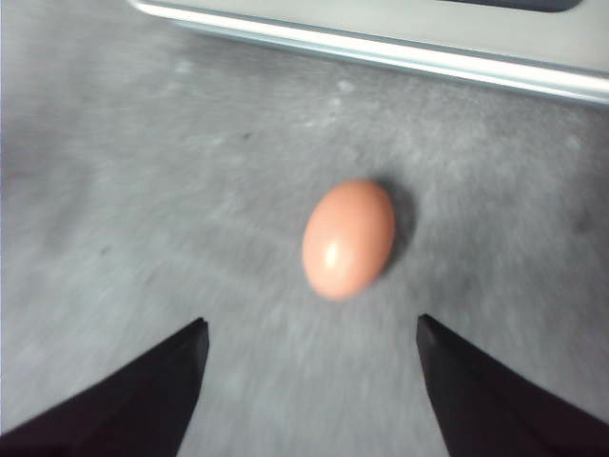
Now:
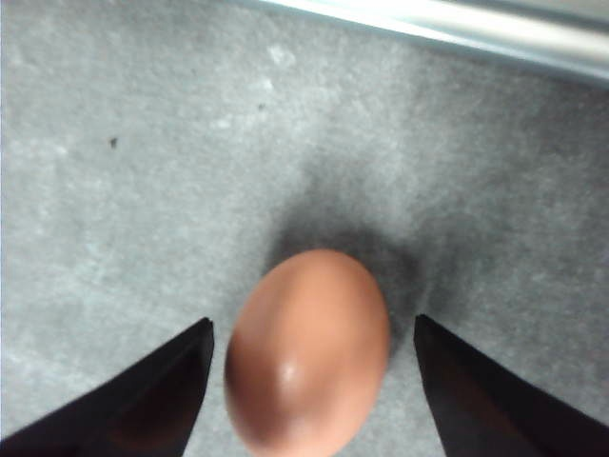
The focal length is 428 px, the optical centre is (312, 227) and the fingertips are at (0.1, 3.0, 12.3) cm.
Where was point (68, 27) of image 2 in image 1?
[226, 73]
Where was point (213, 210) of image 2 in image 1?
[300, 172]
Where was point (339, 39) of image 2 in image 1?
[379, 76]
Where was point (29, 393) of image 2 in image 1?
[185, 278]
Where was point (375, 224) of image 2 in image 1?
[394, 176]
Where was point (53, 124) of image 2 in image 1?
[213, 126]
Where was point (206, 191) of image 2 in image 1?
[297, 162]
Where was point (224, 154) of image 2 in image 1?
[309, 141]
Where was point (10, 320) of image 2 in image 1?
[178, 236]
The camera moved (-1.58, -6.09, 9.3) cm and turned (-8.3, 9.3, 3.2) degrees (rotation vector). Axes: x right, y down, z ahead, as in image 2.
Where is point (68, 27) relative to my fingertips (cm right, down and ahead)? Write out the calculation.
In image 1: (226, 73)
Lens distortion: small
Corrected for the turn = (226, 73) rotated by (8.3, -9.3, -3.2) degrees = (130, -4)
Disparity in x = 130 - 68 = 62 px
Pixels from centre = 130 - 312 = -182 px
Depth = (focal length × move right - pixels from centre × move ahead) / disparity = (428 × (-1.58) - (-182) × 9.3) / 62 = (-676.24 - (-1692.6)) / 62 = 1016.36 / 62 = 16.4 cm
Right of the camera = (x - centre x) × depth / focal length = (68 - 312) × 16.4 / 428 = -9.3 cm
Down from the camera = (y - centre y) × depth / focal length = (27 - 227) × 16.4 / 428 = -7.7 cm
From the fingertips = (right, down, depth) - fingertips = (-9.3, -7.7, 16.4) - (0.1, 3.0, 12.3) = (-9.4, -10.7, 4.1) cm
Is that point where the fingertips would close? no
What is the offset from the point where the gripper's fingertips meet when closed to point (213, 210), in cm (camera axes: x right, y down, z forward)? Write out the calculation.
In image 1: (300, 172)
Lens distortion: small
Corrected for the turn = (300, 172) rotated by (8.3, -9.3, -3.2) degrees = (223, 108)
Disparity in y = 108 - 210 = -102 px
Pixels from centre = 108 - 227 = -119 px
Depth = (focal length × move down - pixels from centre × move ahead) / disparity = (428 × (-6.09) - (-119) × 9.3) / (-102) = (-2606.52 - (-1106.7)) / (-102) = -1499.82 / (-102) = 14.7 cm
Right of the camera = (x - centre x) × depth / focal length = (213 - 312) × 14.7 / 428 = -3.4 cm
Down from the camera = (y - centre y) × depth / focal length = (210 - 227) × 14.7 / 428 = -0.6 cm
From the fingertips = (right, down, depth) - fingertips = (-3.4, -0.6, 14.7) - (0.1, 3.0, 12.3) = (-3.5, -3.6, 2.4) cm
Is that point where the fingertips would close? no
